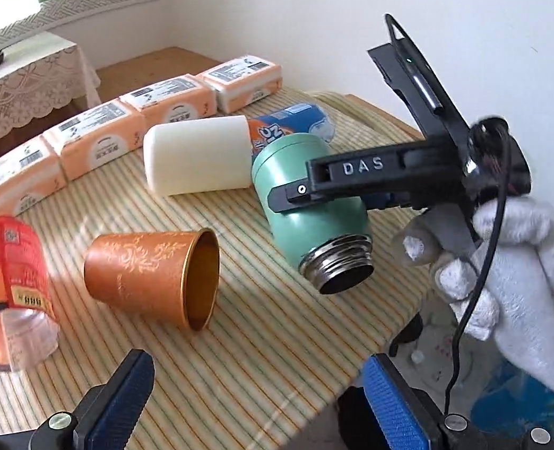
Please tell me the depth of the orange metal cup at 157,272 as seen from the camera.
(1) 20.4 cm (2) 38.8 cm
Answer: (1) 20.4 cm
Quick one: depth of the red can at 3,285?
(1) 16.4 cm (2) 7.9 cm
Answer: (1) 16.4 cm
What distance separates the point at 304,51 from the camera?
(1) 61.3 cm (2) 110.9 cm (3) 18.7 cm (4) 33.9 cm
Answer: (2) 110.9 cm
I need to know: is the white cup at 200,163 nearer the camera than the green cup at 318,228 is?
(1) Yes (2) No
Answer: (2) No
Compute the depth of the point at 336,66 in camera coordinates.
(1) 105.2 cm (2) 52.5 cm
Answer: (1) 105.2 cm
